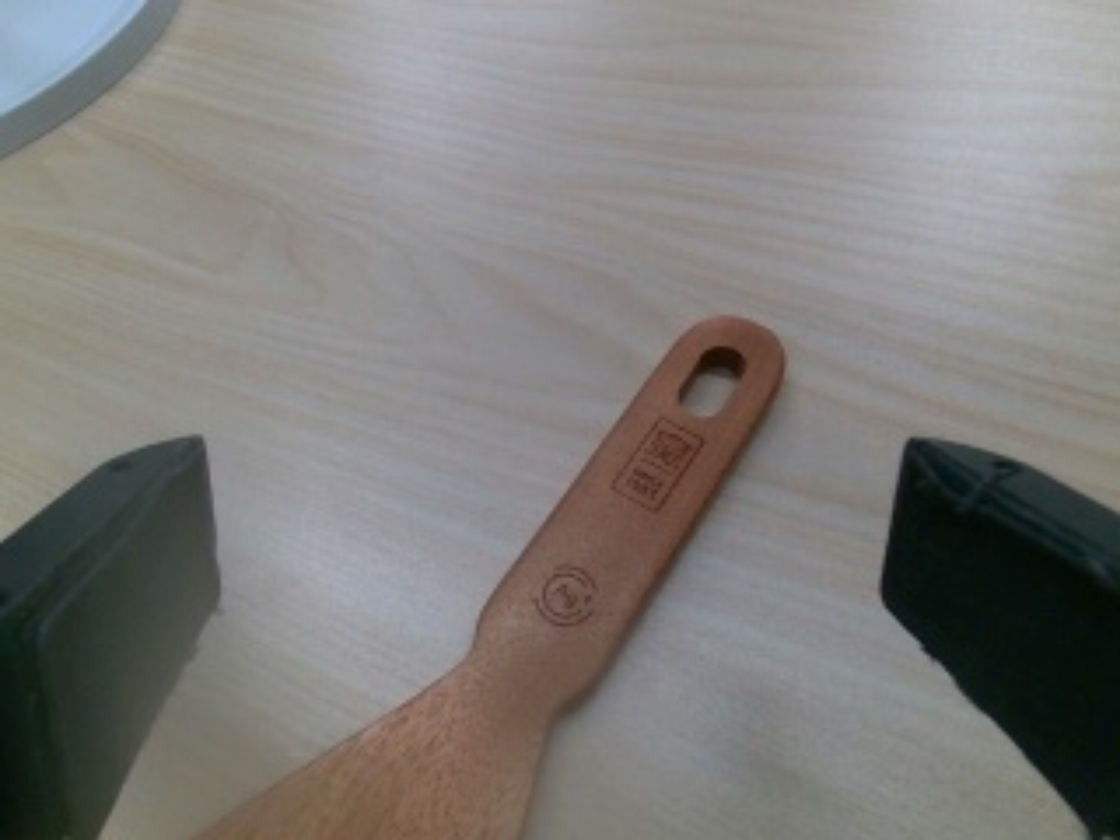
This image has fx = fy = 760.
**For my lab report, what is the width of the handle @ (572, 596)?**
2.3 cm wide.

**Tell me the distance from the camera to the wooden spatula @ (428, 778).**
12.8 cm, roughly.

